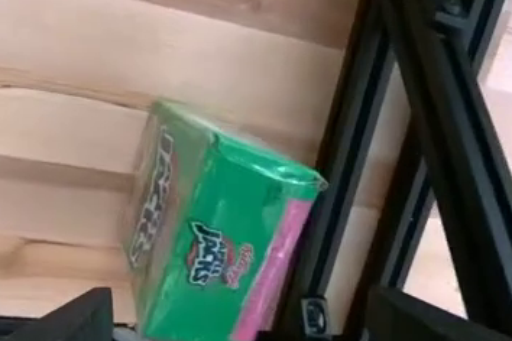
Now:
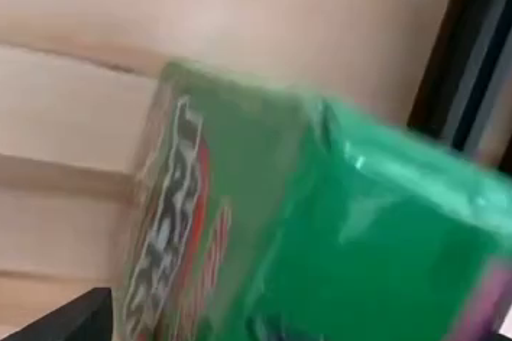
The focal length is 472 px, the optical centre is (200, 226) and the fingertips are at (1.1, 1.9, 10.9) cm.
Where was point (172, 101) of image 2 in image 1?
[158, 127]
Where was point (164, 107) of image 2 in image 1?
[152, 131]
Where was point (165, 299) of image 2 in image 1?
[155, 234]
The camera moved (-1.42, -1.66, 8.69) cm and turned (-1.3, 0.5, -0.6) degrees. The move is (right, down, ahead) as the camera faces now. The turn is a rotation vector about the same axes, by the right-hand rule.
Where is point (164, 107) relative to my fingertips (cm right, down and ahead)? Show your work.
Match in image 1: (152, 131)
Lens distortion: small
With the camera's turn undone = (152, 131) rotated by (1.3, -0.5, 0.6) degrees = (149, 119)
Disparity in x = 149 - 164 = -15 px
Pixels from centre = 149 - 200 = -51 px
Depth = (focal length * move right - pixels from centre * move ahead) / disparity = (472 * (-1.42) - (-51) * 8.69) / (-15) = (-670.24 - (-443.19)) / (-15) = -227.05 / (-15) = 15.1 cm
Right of the camera = (x - centre x) * depth / focal length = (164 - 200) * 15.1 / 472 = -1.2 cm
Down from the camera = (y - centre y) * depth / focal length = (107 - 226) * 15.1 / 472 = -3.8 cm
From the fingertips = (right, down, depth) - fingertips = (-1.2, -3.8, 15.1) - (1.1, 1.9, 10.9) = (-2.3, -5.7, 4.2) cm
Would the fingertips close on that exact spot? no
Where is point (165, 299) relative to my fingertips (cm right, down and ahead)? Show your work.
Match in image 1: (155, 234)
Lens distortion: small
With the camera's turn undone = (155, 234) rotated by (1.3, -0.5, 0.6) degrees = (151, 223)
Disparity in y = 223 - 299 = -76 px
Pixels from centre = 223 - 226 = -3 px
Depth = (focal length * move down - pixels from centre * move ahead) / disparity = (472 * (-1.66) - (-3) * 8.69) / (-76) = (-783.52 - (-26.07)) / (-76) = -757.45 / (-76) = 10.0 cm
Right of the camera = (x - centre x) * depth / focal length = (165 - 200) * 10.0 / 472 = -0.7 cm
Down from the camera = (y - centre y) * depth / focal length = (299 - 226) * 10.0 / 472 = 1.5 cm
From the fingertips = (right, down, depth) - fingertips = (-0.7, 1.5, 10.0) - (1.1, 1.9, 10.9) = (-1.8, -0.4, -0.9) cm
Would the fingertips close on that exact spot? yes
